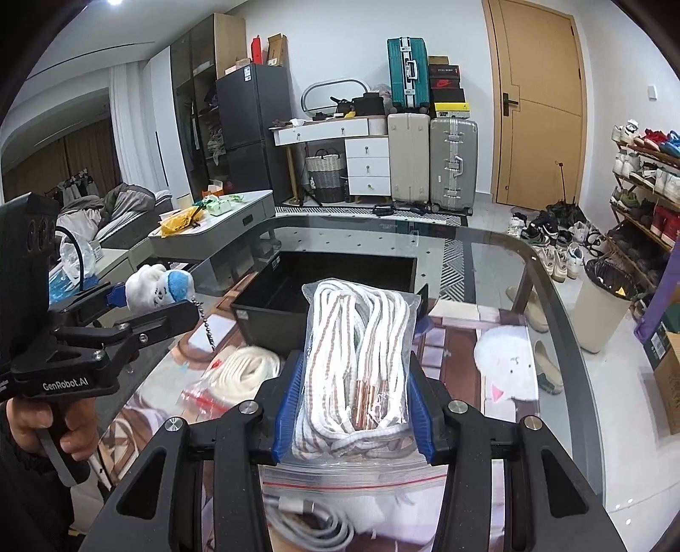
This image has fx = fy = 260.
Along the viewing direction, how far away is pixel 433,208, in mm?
It's roughly 1851 millimeters from the lens.
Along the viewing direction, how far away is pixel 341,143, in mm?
It's roughly 2006 millimeters from the lens.
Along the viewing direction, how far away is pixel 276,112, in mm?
It's roughly 1903 millimeters from the lens.
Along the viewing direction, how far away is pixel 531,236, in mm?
It's roughly 1304 millimeters from the lens.
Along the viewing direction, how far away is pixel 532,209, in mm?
It's roughly 1925 millimeters from the lens.
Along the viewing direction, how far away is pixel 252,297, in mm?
It's roughly 277 millimeters from the lens.
